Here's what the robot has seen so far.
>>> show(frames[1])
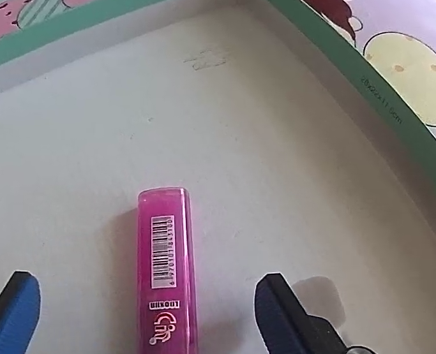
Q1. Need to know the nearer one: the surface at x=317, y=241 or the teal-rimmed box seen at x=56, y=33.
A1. The surface at x=317, y=241.

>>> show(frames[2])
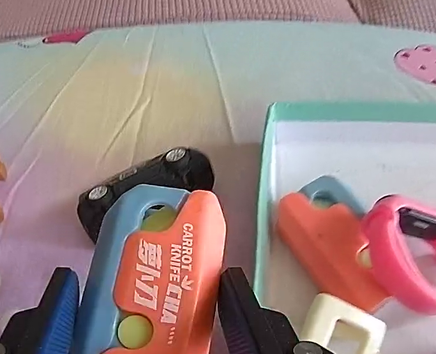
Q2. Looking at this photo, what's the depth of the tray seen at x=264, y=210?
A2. 0.180m.

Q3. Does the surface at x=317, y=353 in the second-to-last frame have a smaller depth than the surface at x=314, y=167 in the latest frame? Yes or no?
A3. Yes.

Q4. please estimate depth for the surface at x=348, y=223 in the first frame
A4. 0.149m.

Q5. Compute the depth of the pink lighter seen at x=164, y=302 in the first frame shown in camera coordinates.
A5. 0.122m.

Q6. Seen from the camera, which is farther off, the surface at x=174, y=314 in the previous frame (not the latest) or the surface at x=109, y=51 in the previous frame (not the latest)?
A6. The surface at x=109, y=51 in the previous frame (not the latest).

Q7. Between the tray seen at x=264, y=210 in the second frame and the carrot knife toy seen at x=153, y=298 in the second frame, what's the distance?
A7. 0.084m.

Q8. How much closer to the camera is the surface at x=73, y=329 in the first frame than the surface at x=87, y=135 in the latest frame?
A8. 0.128m.

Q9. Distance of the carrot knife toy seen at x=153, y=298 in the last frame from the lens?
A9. 0.108m.

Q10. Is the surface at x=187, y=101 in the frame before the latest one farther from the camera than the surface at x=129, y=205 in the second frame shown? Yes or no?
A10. Yes.

